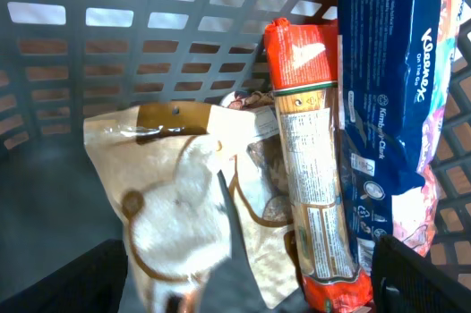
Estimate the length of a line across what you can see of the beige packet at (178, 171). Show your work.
Physical span: about 16.6 cm
Endpoints: (162, 104), (206, 281)
Span in pixels = sqrt((206 - 162)^2 + (281 - 104)^2) = 182 px
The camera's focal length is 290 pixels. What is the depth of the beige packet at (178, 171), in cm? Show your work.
Distance = focal length * physical span / span in pixels = 290 * 16.6 / 182 = 26.5 cm
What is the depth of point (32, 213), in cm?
22.2
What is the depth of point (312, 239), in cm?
26.6
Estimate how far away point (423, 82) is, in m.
0.188
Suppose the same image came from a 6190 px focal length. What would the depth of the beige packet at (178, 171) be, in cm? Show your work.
Distance = focal length * physical span / span in pixels = 6190 * 16.6 / 182 = 564.6 cm
